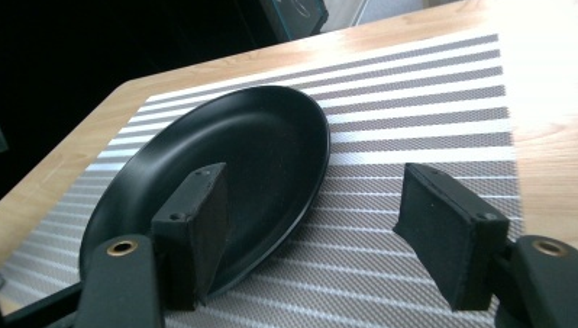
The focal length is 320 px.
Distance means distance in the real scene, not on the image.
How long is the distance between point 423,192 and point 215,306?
153mm

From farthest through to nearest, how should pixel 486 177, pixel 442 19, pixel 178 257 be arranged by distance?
pixel 442 19, pixel 486 177, pixel 178 257

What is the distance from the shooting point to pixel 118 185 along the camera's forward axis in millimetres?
285

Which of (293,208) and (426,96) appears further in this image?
(426,96)

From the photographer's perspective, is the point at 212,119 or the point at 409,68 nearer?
the point at 409,68

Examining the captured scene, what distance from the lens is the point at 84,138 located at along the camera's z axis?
0.487 metres

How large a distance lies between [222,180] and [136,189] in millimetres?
227

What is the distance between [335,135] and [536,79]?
0.136 meters

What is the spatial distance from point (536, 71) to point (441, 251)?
19.7 cm

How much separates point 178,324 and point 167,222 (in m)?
0.155

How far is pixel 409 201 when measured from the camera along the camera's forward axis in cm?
9.5

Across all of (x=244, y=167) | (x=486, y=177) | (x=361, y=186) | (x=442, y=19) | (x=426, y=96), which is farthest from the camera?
(x=442, y=19)

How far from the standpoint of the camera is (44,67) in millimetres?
1008

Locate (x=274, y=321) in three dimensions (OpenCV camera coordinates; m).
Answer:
(-0.008, 0.085, 0.168)

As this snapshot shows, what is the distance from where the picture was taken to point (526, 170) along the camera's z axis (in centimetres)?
16.6

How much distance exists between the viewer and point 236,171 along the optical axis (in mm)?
260

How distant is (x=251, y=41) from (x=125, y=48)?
1.813 feet

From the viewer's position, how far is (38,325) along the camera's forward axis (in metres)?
0.060

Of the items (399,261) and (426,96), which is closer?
(399,261)

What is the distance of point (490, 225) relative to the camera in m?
0.068

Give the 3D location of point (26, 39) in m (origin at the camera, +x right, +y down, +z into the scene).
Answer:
(-0.810, -0.383, 0.971)

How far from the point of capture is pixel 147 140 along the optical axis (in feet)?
1.284

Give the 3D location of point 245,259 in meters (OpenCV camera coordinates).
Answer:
(-0.027, 0.059, 0.194)
